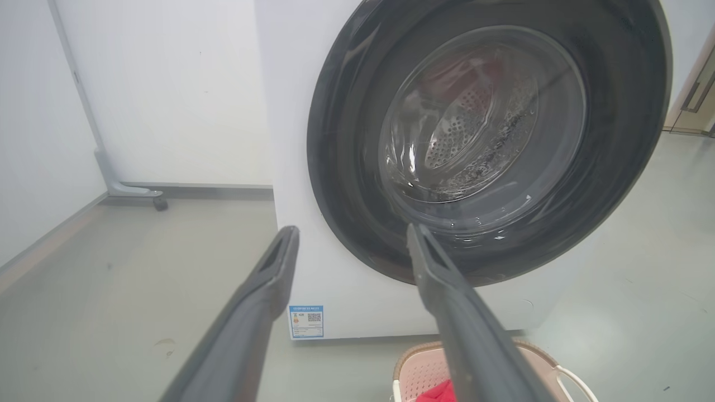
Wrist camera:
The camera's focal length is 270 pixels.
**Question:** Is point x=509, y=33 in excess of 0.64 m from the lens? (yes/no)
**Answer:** No

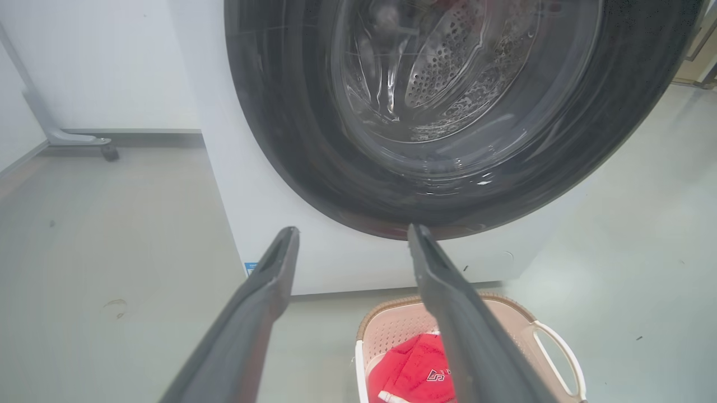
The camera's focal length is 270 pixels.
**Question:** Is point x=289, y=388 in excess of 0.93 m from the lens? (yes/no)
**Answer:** No

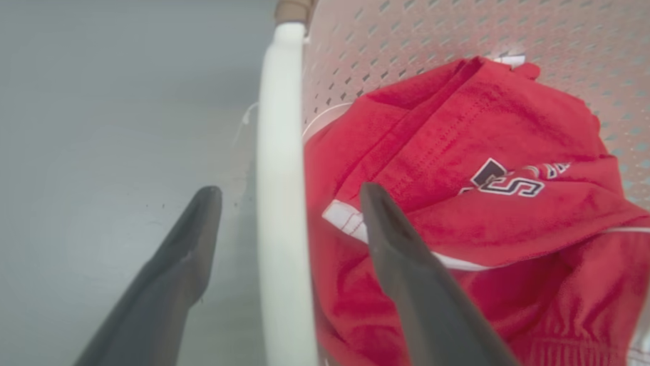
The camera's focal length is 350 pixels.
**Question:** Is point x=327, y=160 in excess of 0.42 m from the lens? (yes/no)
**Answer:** No

